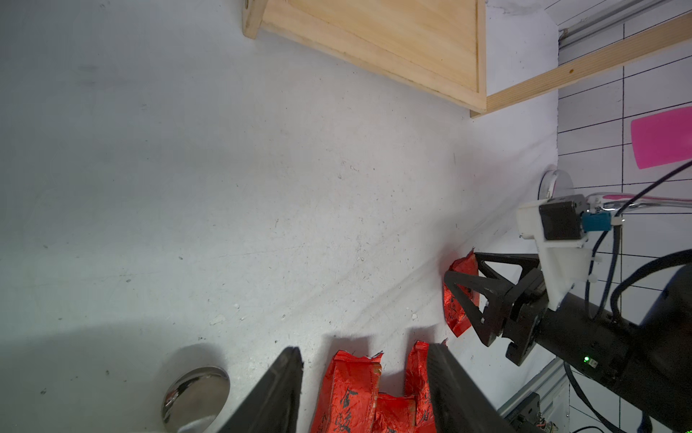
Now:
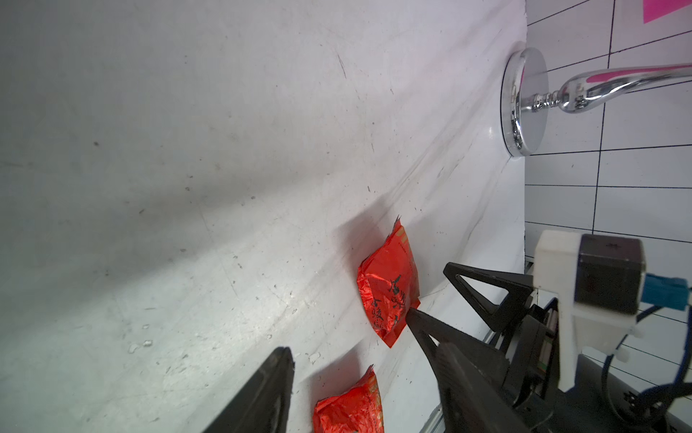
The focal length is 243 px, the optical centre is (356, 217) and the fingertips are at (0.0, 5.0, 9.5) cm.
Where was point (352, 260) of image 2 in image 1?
[439, 266]
